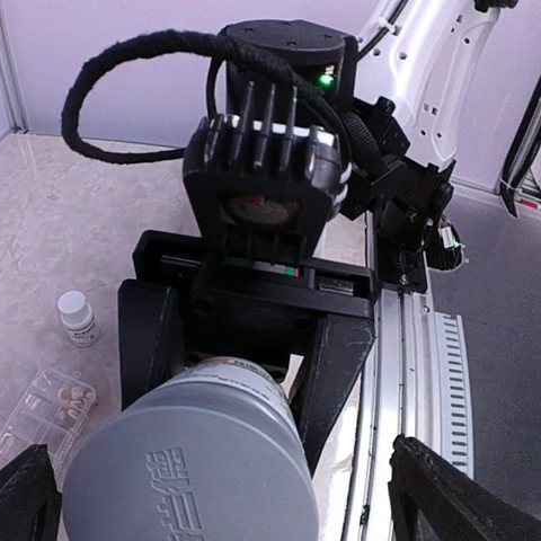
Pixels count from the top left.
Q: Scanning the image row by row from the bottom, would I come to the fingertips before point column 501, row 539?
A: No
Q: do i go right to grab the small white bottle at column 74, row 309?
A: No
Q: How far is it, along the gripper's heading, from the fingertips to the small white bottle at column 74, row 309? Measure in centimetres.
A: 25.1 cm
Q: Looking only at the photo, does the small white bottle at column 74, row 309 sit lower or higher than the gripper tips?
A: Higher
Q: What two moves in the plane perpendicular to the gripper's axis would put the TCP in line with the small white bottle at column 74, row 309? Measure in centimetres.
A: Left by 13.7 cm / down by 10.7 cm
